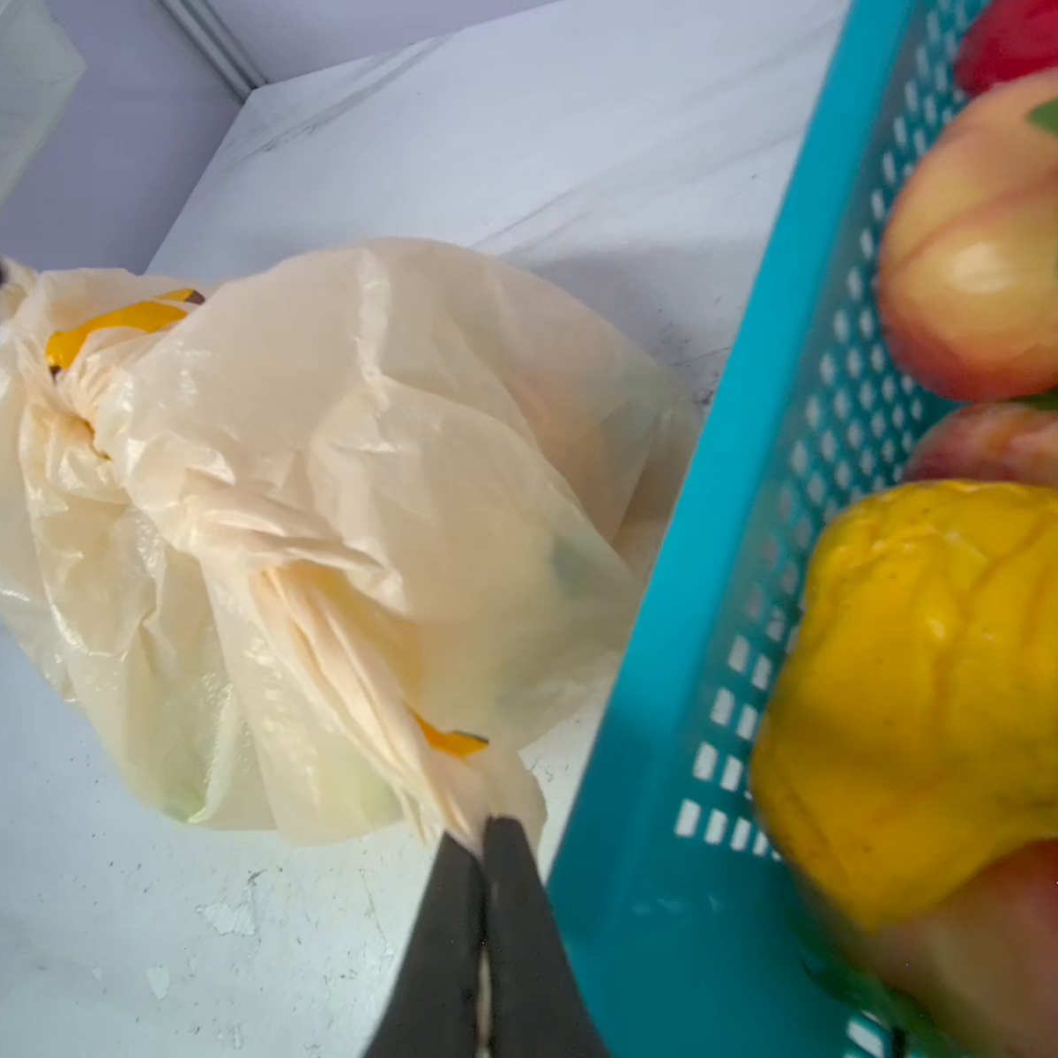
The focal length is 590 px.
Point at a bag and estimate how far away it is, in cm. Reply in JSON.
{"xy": [308, 494], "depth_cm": 12.9}
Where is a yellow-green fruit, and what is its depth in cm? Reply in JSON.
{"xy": [1002, 699], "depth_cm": 9.5}
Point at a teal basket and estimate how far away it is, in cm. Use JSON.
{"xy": [673, 894], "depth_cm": 11.1}
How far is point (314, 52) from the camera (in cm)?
58.5
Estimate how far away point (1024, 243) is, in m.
0.11
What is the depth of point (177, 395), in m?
0.14
